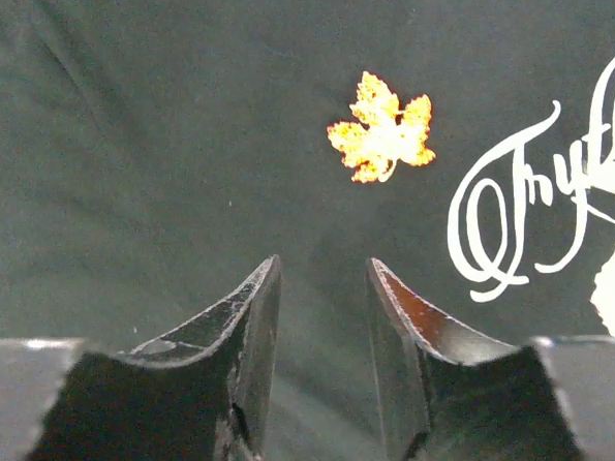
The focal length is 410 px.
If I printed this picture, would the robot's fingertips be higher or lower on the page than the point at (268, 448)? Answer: The robot's fingertips are higher in the picture.
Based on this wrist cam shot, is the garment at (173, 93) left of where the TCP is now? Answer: yes
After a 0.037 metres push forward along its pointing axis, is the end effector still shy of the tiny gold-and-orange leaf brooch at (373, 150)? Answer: yes
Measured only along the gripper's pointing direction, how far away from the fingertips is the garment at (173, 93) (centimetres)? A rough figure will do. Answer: About 8 centimetres along the axis.
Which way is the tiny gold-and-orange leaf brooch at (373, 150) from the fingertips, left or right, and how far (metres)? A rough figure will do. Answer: 0.02 metres right, approximately.
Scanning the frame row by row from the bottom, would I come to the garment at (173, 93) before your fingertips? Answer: No.
